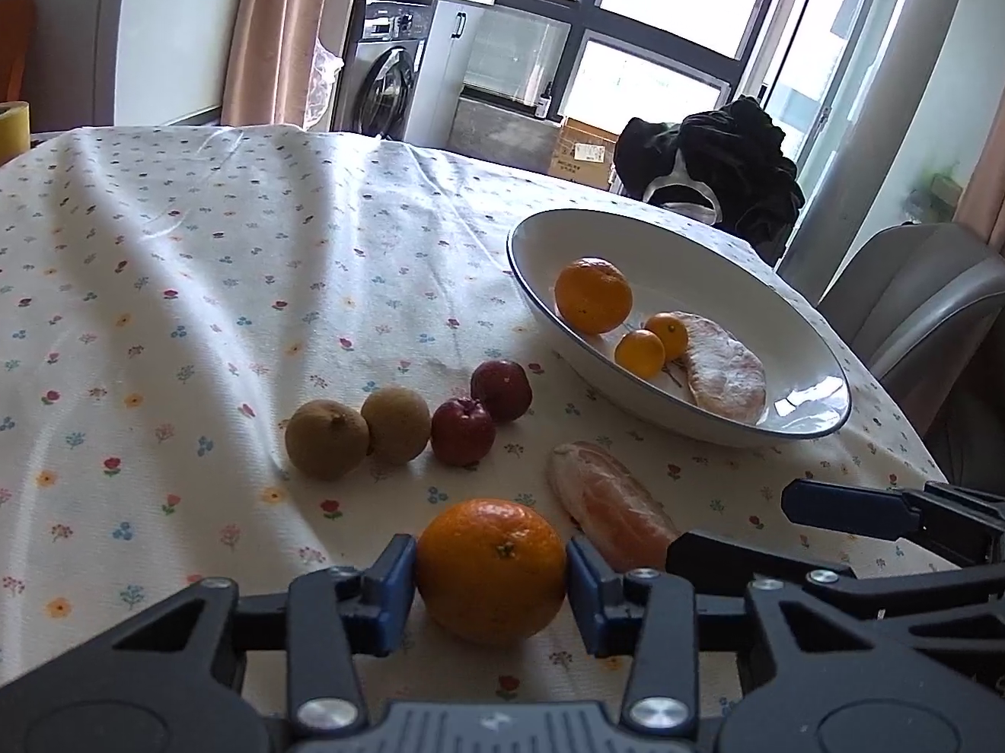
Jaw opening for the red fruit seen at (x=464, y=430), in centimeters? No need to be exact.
2 cm
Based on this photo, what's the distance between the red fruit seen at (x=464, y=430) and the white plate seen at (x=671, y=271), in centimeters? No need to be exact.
22 cm
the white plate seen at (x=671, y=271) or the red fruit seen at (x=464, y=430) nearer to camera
The red fruit
